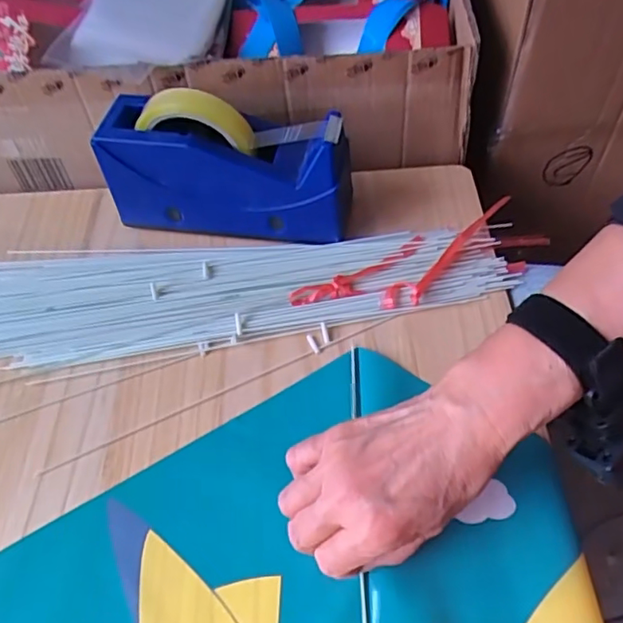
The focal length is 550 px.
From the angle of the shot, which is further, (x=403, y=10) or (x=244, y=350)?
(x=403, y=10)

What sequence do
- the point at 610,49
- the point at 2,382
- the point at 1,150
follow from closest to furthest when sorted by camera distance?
the point at 2,382, the point at 610,49, the point at 1,150

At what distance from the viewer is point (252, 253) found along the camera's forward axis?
0.48 meters

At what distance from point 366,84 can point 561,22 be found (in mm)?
165

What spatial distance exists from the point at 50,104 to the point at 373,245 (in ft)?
1.08

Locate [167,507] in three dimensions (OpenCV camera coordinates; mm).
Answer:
(-94, 128, 361)

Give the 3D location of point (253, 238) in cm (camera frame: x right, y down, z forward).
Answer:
(-5.1, -6.5, 49.1)

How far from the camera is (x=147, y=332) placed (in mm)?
437

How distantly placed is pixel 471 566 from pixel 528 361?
0.464 feet

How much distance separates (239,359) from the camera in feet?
1.39

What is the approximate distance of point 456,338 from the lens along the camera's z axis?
0.43 meters

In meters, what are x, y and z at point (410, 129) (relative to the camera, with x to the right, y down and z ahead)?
(0.093, -0.172, 0.522)

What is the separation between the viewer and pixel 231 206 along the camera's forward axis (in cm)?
46.3

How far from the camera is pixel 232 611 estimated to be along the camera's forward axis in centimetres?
32.5

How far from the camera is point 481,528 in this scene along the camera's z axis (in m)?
0.34

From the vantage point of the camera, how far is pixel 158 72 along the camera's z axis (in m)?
0.49

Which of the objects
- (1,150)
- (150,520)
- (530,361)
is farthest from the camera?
(1,150)

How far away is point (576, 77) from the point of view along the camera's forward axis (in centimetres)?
50.0

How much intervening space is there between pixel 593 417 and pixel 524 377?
0.142ft

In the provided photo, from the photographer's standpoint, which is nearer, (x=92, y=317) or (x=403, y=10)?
(x=92, y=317)

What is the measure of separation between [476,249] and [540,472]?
188mm

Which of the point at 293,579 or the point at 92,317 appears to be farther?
the point at 92,317
